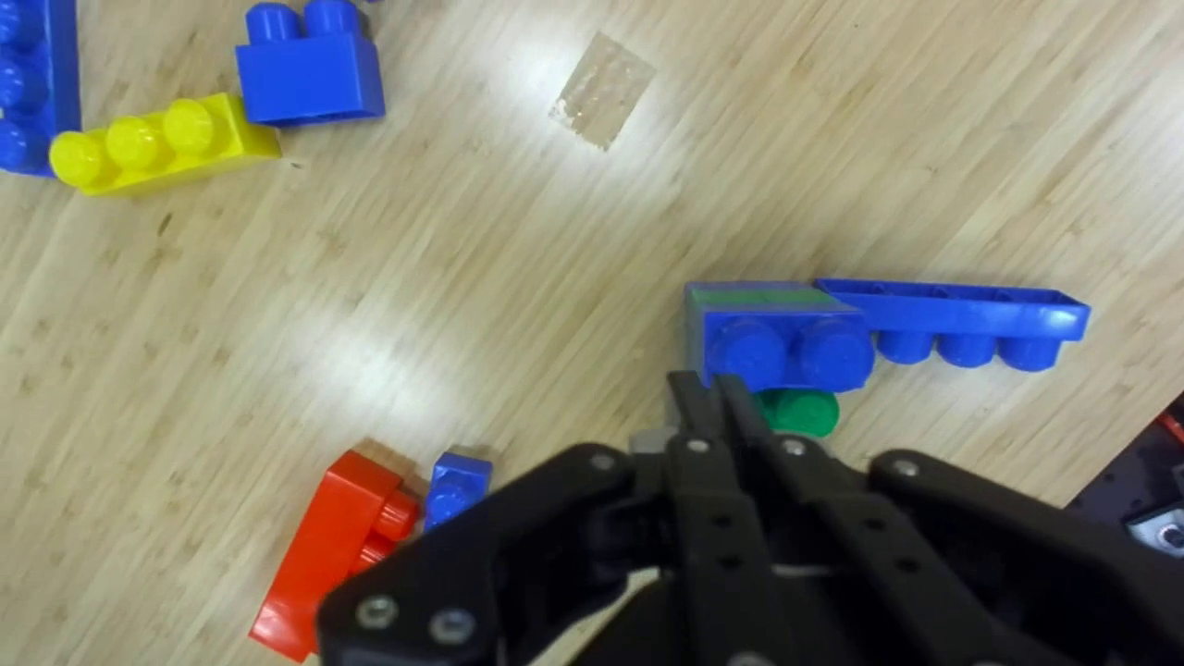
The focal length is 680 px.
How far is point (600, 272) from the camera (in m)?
0.38
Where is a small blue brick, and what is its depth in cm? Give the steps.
Location: (310, 75)
Edge pixels: (239, 69), (376, 53)
Size in pixels = sqrt((376 - 239)^2 + (69 - 53)^2) = 138 px
Physical size ≈ 6.9 cm
Depth = focal length * physical size / size in pixels = 680 * 6.9 / 138 = 34.0 cm
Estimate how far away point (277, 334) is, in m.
0.41
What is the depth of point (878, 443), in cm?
39.1
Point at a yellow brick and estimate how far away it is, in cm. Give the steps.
Location: (191, 141)
Edge pixels: (57, 174), (249, 123)
Size in pixels = sqrt((249 - 57)^2 + (174 - 123)^2) = 199 px
Physical size ≈ 9.6 cm
Depth = focal length * physical size / size in pixels = 680 * 9.6 / 199 = 32.8 cm
